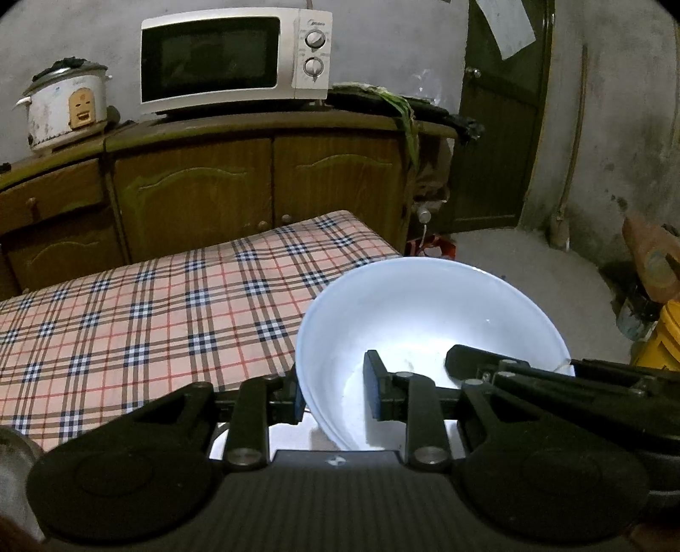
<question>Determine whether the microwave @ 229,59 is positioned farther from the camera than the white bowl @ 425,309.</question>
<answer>yes</answer>
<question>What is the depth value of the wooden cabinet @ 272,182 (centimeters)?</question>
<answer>69.4 centimeters</answer>
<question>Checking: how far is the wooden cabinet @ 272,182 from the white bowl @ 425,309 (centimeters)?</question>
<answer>61.4 centimeters</answer>
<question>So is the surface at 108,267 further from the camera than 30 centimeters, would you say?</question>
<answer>yes</answer>
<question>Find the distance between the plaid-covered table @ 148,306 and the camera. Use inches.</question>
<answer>17.6 inches</answer>
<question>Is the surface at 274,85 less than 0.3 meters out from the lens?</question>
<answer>no</answer>
